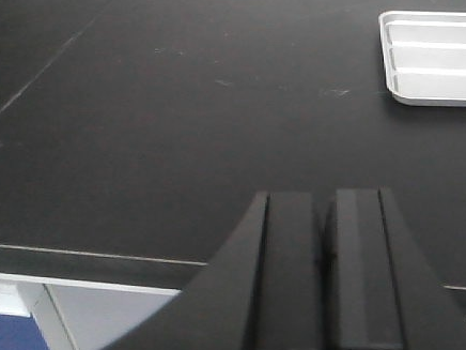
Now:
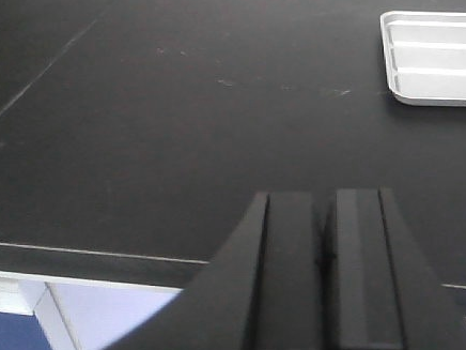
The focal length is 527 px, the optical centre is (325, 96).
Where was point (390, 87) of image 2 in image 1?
[389, 87]
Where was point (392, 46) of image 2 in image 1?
[391, 46]
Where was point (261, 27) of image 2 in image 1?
[259, 27]
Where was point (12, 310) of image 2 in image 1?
[10, 312]
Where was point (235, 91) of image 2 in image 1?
[234, 91]
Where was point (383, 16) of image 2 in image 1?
[382, 16]
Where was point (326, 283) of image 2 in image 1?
on the gripper
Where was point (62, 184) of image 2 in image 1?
[60, 185]
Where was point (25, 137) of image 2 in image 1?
[22, 138]
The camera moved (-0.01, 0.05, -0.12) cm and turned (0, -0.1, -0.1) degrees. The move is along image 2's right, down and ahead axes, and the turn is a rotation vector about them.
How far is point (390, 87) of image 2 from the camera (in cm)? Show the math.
Match in image 1: (389, 87)
Lens distortion: small
With the camera's turn undone = (389, 87) rotated by (0, 0.1, 0.1) degrees = (390, 87)
Parallax in x = 390 - 390 = 0 px, too small to triangulate
Depth by eye ≈ 40.3 cm
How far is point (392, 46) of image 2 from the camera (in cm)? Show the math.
Match in image 1: (391, 46)
Lens distortion: small
With the camera's turn undone = (391, 46) rotated by (0, 0.1, 0.1) degrees = (392, 46)
Parallax in x = 392 - 392 = 0 px, too small to triangulate
Depth by eye ≈ 46.3 cm
